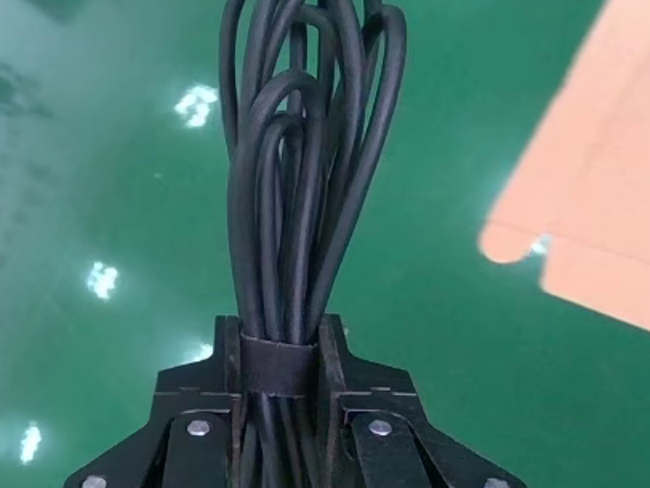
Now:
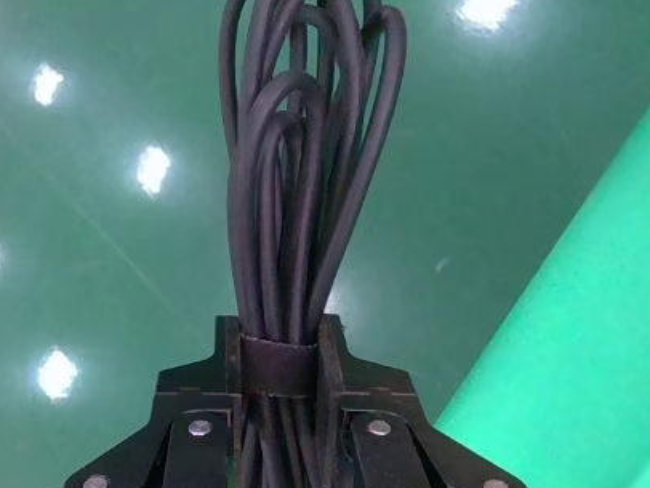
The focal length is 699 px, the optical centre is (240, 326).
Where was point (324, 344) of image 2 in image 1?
on the gripper
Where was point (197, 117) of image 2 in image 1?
hidden
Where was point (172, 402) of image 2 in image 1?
on the gripper
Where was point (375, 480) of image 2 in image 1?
on the gripper
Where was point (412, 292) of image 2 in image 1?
out of view
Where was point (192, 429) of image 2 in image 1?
on the gripper
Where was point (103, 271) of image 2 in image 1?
hidden
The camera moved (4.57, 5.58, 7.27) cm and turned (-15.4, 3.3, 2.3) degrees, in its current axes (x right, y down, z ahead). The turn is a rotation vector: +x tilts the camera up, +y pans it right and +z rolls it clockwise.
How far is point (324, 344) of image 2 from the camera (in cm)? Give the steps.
Match in image 1: it moves with the camera, so can't triangulate
Depth ≈ 15.3 cm
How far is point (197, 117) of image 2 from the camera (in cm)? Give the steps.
Match in image 1: hidden, so can't triangulate
Depth ≈ 65.8 cm
